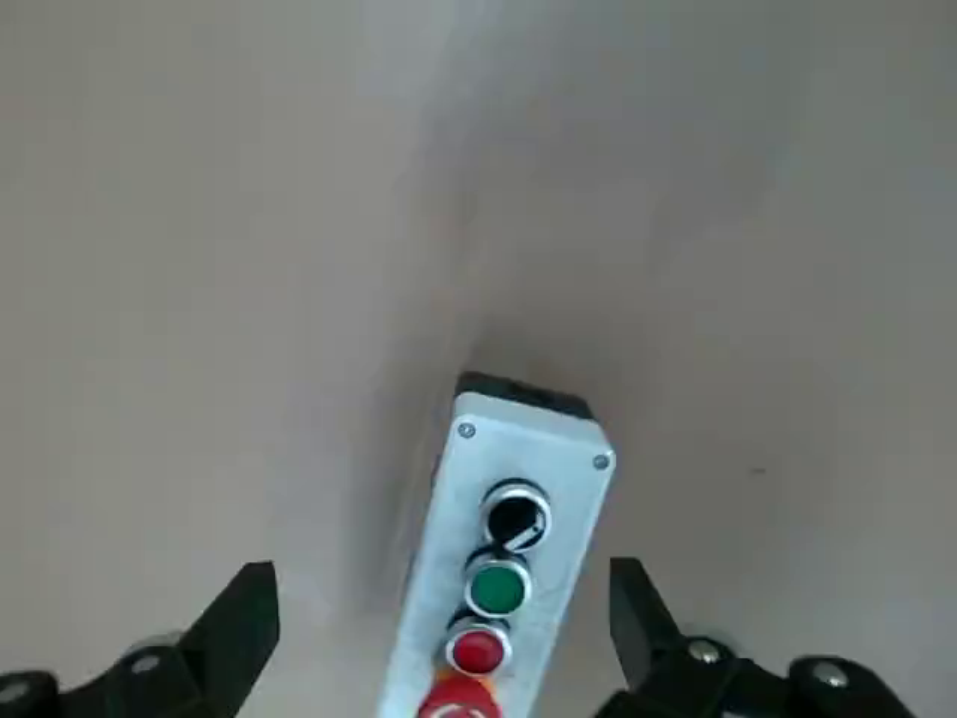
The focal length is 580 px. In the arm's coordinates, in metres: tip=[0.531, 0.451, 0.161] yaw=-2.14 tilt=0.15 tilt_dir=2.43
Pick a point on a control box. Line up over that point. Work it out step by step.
Control box: pixel (527, 462)
Where the gripper would land: (464, 442)
Gap right in the image: about 0.026 m
Gap up in the image: about -0.009 m
Image right, in the arm's axes = (cos(yaw), sin(yaw)) = (cos(-2.14), sin(-2.14)) = (-0.539, -0.842)
Image up, in the arm's axes = (-sin(yaw), cos(yaw)) = (0.842, -0.539)
Move = gap right * image right + gap up * image up = 0.026 * (-0.539, -0.842) + (-0.009) * (0.842, -0.539) = (-0.022, -0.017) m
New position = tip + move = (0.531, 0.451) + (-0.022, -0.017) = (0.509, 0.434) m
Length of the move = sqrt((-0.022)^2 + (-0.017)^2) = 0.028 m
Lined up already (within 0.02 m)? 0.028 >= 0.02, so no
